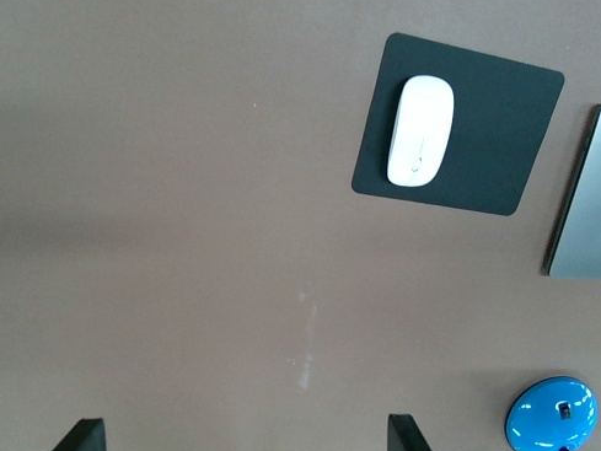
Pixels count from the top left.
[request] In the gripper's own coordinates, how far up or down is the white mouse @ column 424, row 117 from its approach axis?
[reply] up by 162 mm
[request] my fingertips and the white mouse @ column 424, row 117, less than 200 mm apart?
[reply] no
